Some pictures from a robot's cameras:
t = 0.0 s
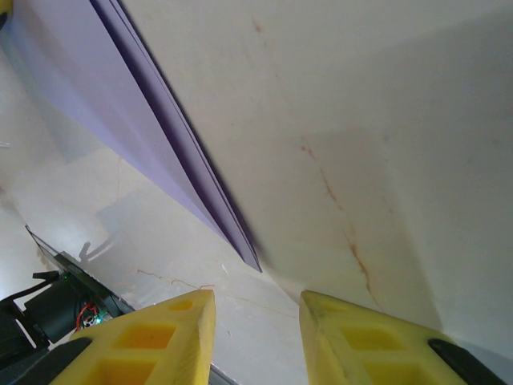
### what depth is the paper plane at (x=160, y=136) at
Approximately 9.8 centimetres

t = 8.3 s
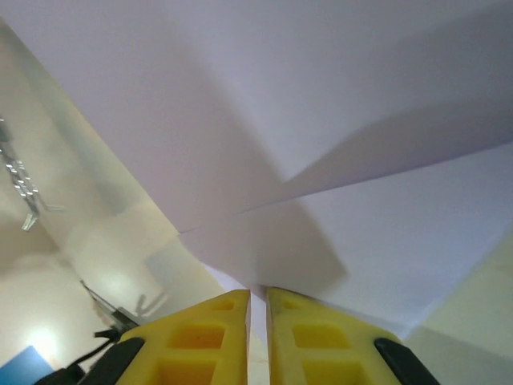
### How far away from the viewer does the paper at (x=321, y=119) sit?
Approximately 5.5 centimetres

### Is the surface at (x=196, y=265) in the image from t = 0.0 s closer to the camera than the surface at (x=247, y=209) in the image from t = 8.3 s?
Nope

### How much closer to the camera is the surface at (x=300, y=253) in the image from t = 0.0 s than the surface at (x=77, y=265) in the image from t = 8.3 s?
45.7 centimetres

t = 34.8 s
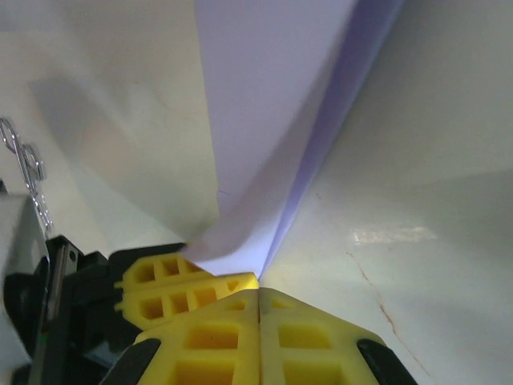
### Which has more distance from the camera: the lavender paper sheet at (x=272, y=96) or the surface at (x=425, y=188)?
The lavender paper sheet at (x=272, y=96)

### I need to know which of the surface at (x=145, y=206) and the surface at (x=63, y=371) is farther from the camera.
The surface at (x=145, y=206)

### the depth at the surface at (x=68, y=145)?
Approximately 28.5 centimetres

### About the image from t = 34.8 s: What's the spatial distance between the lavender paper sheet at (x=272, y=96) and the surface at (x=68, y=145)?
Approximately 24.5 centimetres

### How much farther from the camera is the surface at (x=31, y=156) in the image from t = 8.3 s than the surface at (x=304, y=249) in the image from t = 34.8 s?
16.5 centimetres

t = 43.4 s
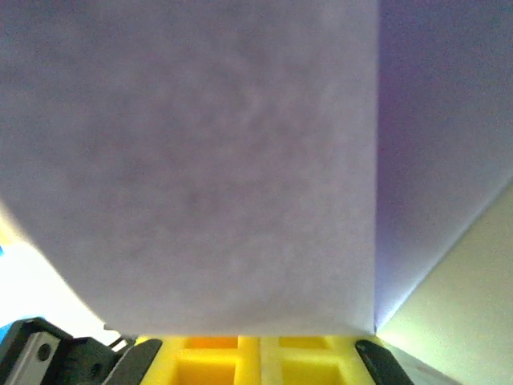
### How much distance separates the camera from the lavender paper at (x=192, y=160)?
Approximately 5.0 centimetres

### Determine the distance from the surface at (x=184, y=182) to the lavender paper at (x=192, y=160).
Approximately 0.4 centimetres

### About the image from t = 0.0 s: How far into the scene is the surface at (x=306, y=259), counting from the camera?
Approximately 8.1 centimetres

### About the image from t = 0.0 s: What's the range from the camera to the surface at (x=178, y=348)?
Approximately 6.1 centimetres

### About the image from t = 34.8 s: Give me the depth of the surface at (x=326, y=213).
Approximately 12.0 centimetres

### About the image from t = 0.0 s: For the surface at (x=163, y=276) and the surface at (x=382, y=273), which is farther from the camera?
The surface at (x=163, y=276)

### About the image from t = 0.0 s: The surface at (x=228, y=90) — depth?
Approximately 6.9 centimetres

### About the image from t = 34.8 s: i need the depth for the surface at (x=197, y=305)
Approximately 14.2 centimetres

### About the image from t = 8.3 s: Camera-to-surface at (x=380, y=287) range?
Approximately 6.7 centimetres

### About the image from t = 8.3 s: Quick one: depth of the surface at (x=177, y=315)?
Approximately 7.4 centimetres

